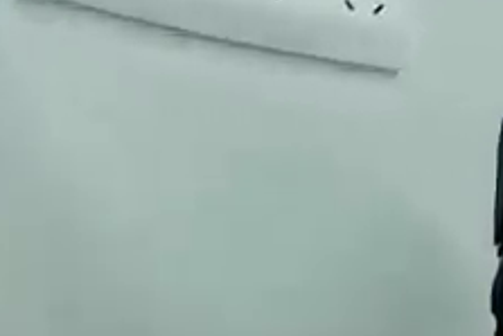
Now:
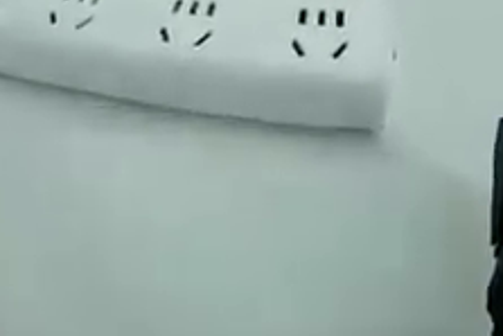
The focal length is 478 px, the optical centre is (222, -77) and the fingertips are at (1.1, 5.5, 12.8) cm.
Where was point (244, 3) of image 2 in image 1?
out of view
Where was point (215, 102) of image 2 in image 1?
[270, 37]
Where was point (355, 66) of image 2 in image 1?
[389, 20]
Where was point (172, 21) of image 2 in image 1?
out of view
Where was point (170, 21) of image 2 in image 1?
out of view
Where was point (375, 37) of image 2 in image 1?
[404, 5]
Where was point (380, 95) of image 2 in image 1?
[404, 42]
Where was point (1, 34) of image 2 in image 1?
out of view
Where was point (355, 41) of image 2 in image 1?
[389, 5]
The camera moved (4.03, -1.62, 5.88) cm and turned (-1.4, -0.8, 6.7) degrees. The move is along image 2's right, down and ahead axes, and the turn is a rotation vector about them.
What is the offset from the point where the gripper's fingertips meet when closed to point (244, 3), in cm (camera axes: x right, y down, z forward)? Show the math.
Same point in image 1: out of view, so can't triangulate
Depth by eye ≈ 17.4 cm
Right of the camera = (x - centre x) · depth / focal length = (244 - 222) · 17.4 / 478 = 0.8 cm
Down from the camera = (y - centre y) · depth / focal length = (3 - (-77)) · 17.4 / 478 = 2.9 cm
Offset = (right, down, depth) - fingertips = (0.8, 2.9, 17.4) - (1.1, 5.5, 12.8) = (-0.3, -2.6, 4.6) cm
If I closed now, would that point be between the fingertips? no
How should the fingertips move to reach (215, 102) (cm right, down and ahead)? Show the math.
Same point in image 1: (270, 37)
Lens distortion: small
Corrected for the turn = (270, 37) rotated by (1.4, 0.8, -6.7) degrees = (289, 18)
Parallax in y = 18 - 102 = -84 px
Pixels from centre = 18 - (-77) = 95 px
Depth = (focal length · move down - pixels from centre · move ahead) / parallax = (478 · (-1.62) - 95 · 5.88) / (-84) = (-774.36 - 558.6) / (-84) = -1332.96 / (-84) = 15.9 cm
Right of the camera ≈ -0.3 cm
Down from the camera ≈ 6.3 cm
Offset = (right, down, depth) - fingertips = (-0.3, 6.3, 15.9) - (1.1, 5.5, 12.8) = (-1.4, 0.8, 3.1) cm
If I closed now, would that point be between the fingertips? no
